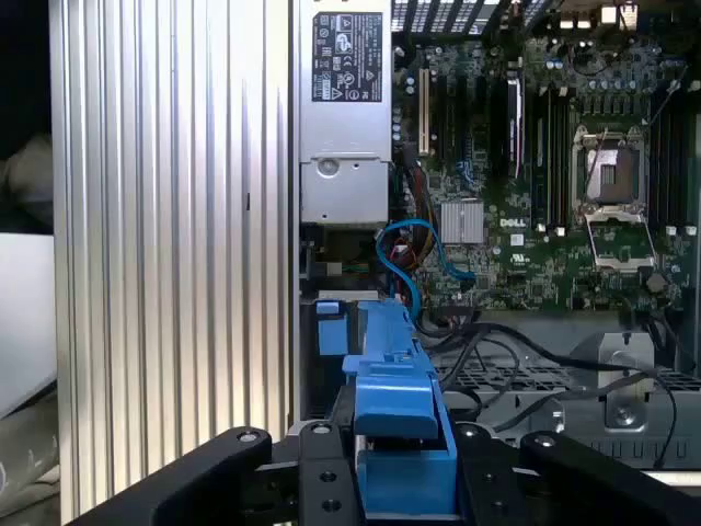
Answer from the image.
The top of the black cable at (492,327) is 11 centimetres above the tabletop.
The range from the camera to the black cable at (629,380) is 34 centimetres.
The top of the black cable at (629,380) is 13 centimetres above the tabletop.
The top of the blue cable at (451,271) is 12 centimetres above the tabletop.
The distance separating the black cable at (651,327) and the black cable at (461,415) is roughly 25 centimetres.
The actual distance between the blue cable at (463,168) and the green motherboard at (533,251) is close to 12 centimetres.
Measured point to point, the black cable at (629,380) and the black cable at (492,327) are 14 centimetres apart.
